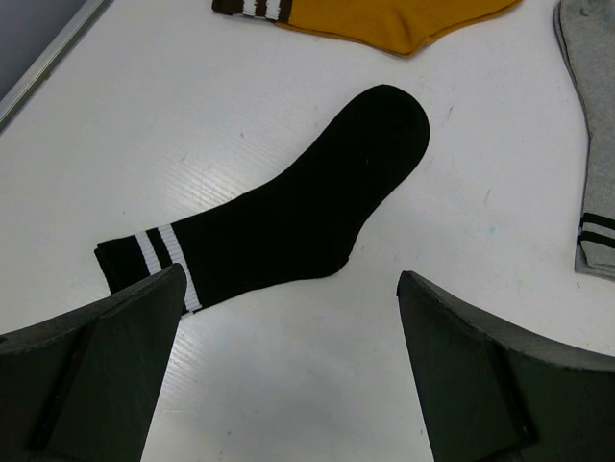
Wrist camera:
Please tell me the depth of the surface at column 557, row 272 as seen from the camera.
Approximately 0.357 m.

Order the surface at column 25, row 105 and the surface at column 61, row 385 by distance to the camera: which is closest?
The surface at column 61, row 385.

Would you say the surface at column 155, row 308 lies more than 0.3 m from where the camera is?
No.

Straight-line distance, the surface at column 61, row 385 to the surface at column 557, row 272?
Approximately 0.404 m.

